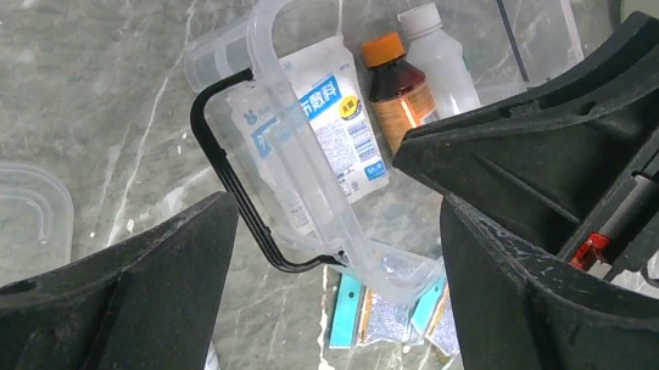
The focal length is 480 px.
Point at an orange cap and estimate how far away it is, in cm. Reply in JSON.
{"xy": [383, 49], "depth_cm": 33.6}
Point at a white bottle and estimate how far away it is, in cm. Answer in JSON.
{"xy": [434, 51], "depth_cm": 35.7}
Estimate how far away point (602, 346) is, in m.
0.05
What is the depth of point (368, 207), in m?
0.37
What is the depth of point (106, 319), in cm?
7.1
